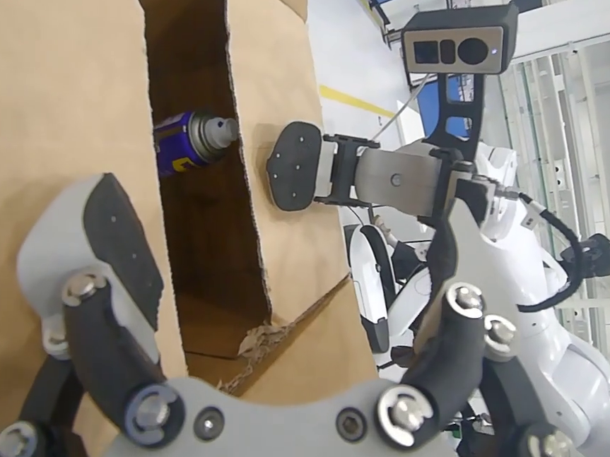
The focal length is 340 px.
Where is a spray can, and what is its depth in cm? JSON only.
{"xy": [190, 142], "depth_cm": 24.0}
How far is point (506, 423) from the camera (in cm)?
6.6
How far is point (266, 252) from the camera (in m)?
0.206
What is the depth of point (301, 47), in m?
0.282
